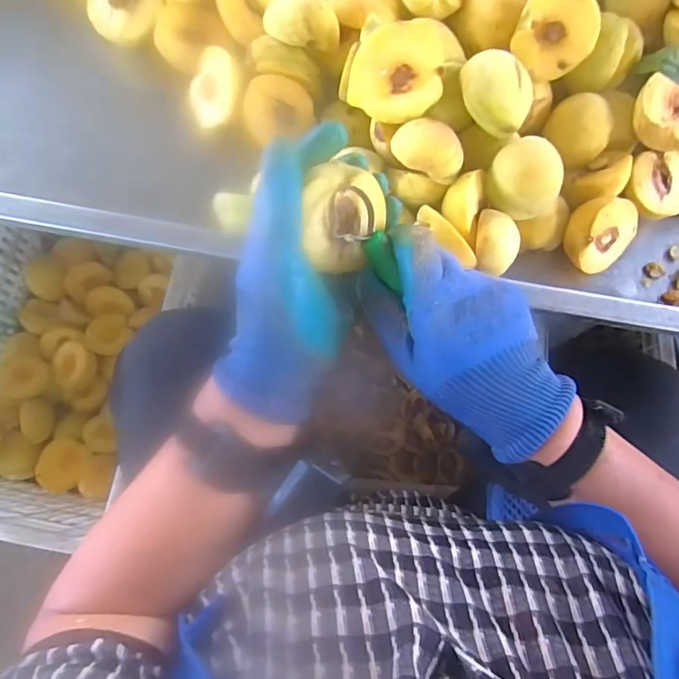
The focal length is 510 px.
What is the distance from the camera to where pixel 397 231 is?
0.313m

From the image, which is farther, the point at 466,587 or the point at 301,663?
the point at 466,587

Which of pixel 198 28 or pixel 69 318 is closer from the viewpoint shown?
pixel 198 28

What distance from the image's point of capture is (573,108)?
1.603ft

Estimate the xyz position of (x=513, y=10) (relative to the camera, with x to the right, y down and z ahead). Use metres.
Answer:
(0.160, -0.294, 0.480)

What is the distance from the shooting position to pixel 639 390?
583 mm

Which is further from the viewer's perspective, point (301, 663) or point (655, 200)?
point (655, 200)

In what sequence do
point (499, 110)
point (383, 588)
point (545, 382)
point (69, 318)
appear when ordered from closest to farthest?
point (383, 588), point (545, 382), point (499, 110), point (69, 318)

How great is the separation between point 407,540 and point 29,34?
2.045 feet

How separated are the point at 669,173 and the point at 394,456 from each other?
0.393 metres

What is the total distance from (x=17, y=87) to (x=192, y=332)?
0.341 m

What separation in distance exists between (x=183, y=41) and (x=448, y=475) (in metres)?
0.521

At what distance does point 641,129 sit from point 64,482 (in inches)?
33.96

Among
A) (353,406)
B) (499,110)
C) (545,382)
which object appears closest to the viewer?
(545,382)

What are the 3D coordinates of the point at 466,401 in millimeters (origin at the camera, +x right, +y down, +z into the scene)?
(82, 41, 317)

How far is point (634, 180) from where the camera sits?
0.480 m

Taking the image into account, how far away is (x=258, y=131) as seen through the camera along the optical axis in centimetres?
48.8

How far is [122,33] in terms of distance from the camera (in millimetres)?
528

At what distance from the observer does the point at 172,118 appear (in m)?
0.527

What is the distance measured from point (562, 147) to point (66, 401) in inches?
30.20

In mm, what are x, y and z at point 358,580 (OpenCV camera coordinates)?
(10, 123, 246)

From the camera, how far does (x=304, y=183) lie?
0.296m

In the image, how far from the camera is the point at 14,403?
0.792 metres
